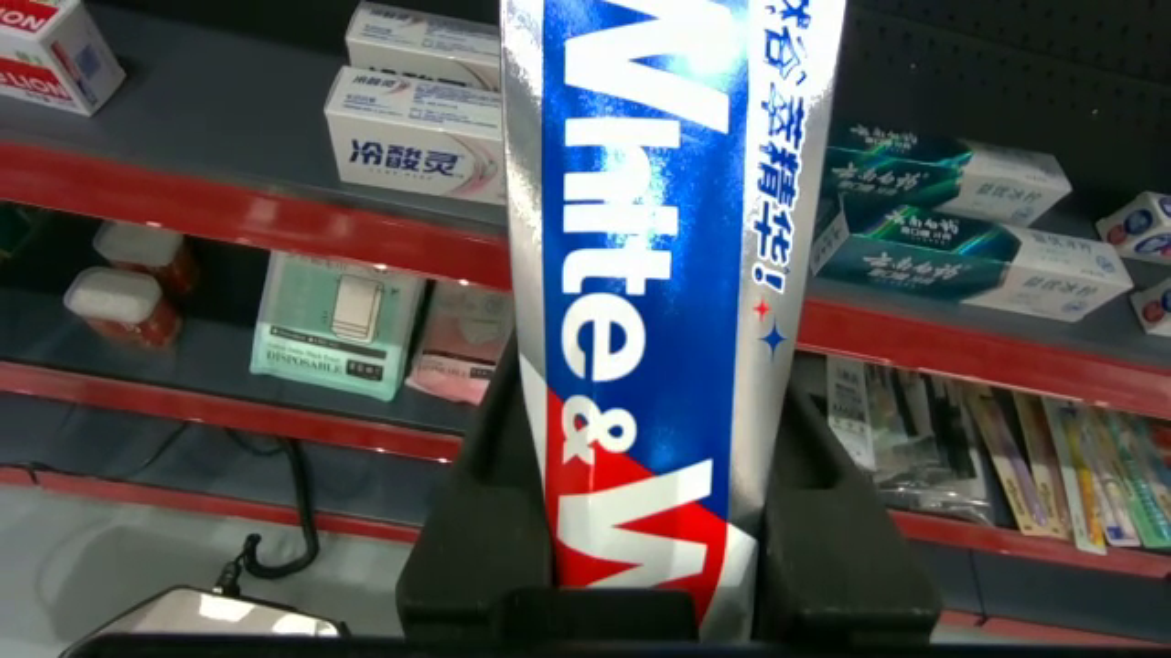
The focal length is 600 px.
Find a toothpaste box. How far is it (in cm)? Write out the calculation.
Pixel: (412, 127)
Endpoints: (409, 191), (426, 83)
Size in pixels = sqrt((426 - 409)^2 + (191 - 83)^2) = 109 px
Actual size ≈ 6.8 cm
Distance from the camera = focal length * actual size / size in pixels = 600 * 6.8 / 109 = 37.4 cm
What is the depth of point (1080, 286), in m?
0.41
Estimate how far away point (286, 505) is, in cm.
103.1
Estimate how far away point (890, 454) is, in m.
0.76
